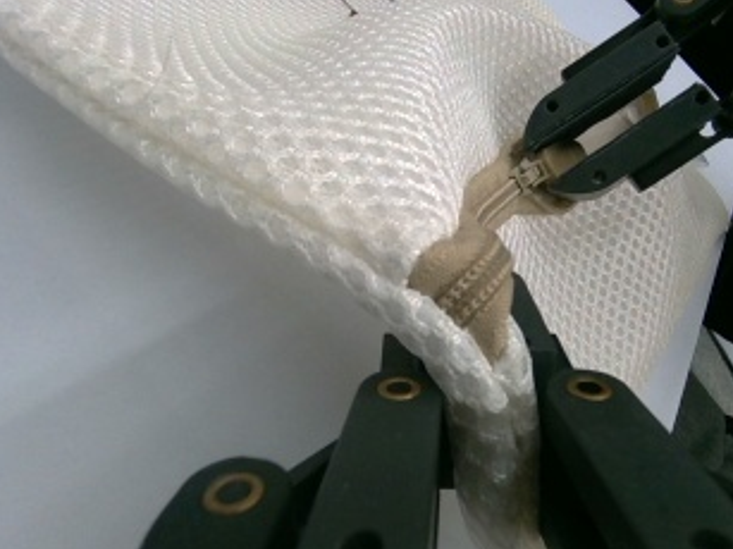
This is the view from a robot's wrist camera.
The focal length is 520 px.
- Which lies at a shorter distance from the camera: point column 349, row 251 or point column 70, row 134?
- Looks like point column 349, row 251.
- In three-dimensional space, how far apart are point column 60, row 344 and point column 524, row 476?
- About 0.079m, straight-line.
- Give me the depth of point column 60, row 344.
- About 0.092m from the camera.
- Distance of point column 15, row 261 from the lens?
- About 0.096m.
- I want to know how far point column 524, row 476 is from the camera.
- The depth is 0.069m.
